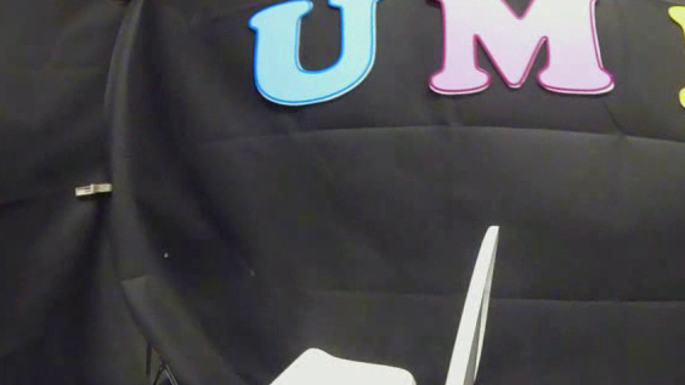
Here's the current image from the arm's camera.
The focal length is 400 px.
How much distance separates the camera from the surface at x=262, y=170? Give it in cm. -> 92cm.
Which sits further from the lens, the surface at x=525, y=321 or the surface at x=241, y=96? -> The surface at x=241, y=96.
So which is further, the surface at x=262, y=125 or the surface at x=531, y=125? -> The surface at x=262, y=125.
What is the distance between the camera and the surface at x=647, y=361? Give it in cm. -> 63cm.
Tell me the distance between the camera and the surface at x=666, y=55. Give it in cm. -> 58cm.
